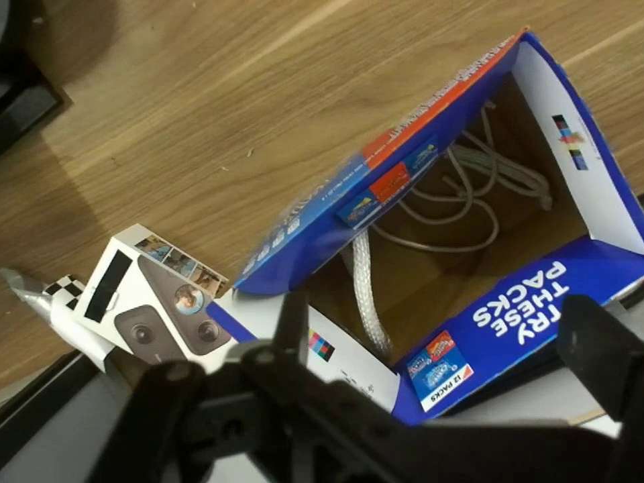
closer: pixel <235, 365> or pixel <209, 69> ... pixel <235, 365>
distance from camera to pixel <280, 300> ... 0.377 m
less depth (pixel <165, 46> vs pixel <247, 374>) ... pixel <247, 374>
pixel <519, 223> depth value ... 0.524 m
